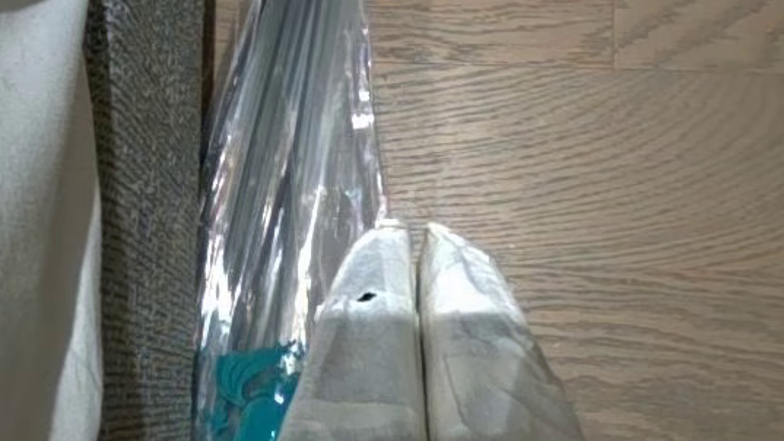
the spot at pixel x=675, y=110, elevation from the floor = 0 cm
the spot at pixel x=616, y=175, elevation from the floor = 0 cm
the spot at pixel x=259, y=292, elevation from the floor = 6 cm
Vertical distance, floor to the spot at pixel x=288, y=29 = 2 cm
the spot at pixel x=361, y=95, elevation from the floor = 2 cm
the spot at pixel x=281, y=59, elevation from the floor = 2 cm
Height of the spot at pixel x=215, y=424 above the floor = 8 cm
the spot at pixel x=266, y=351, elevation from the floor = 8 cm
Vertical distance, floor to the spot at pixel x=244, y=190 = 4 cm
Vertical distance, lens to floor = 61 cm
